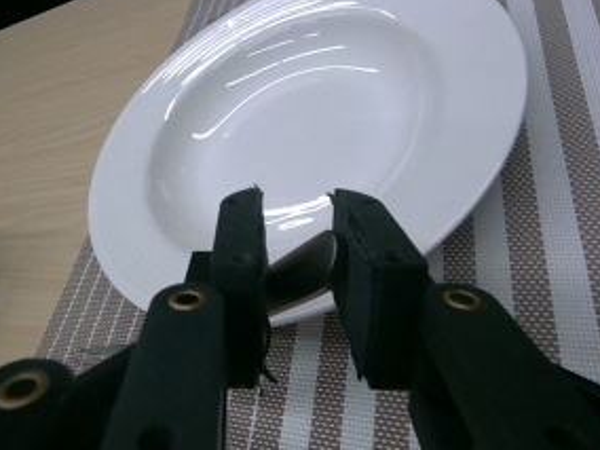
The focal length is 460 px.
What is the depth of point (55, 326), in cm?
25.4
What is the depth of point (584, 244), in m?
0.16
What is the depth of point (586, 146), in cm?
17.8
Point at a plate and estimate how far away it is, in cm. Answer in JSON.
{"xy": [349, 85], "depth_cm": 24.7}
